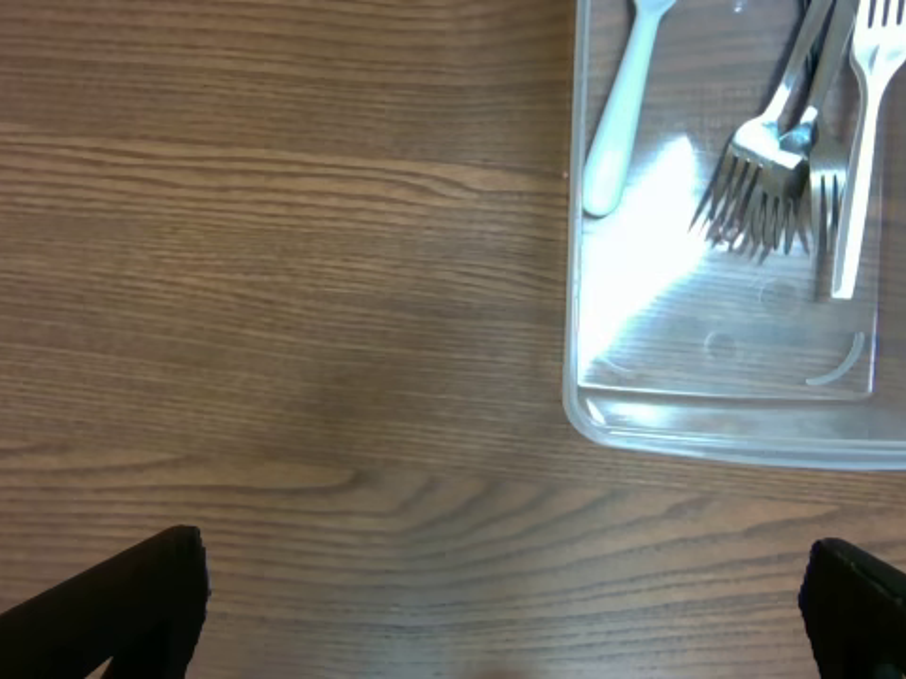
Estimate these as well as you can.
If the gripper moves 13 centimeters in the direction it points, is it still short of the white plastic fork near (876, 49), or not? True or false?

true

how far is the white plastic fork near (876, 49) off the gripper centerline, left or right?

185 millimeters to the right

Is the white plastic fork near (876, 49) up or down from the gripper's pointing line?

up

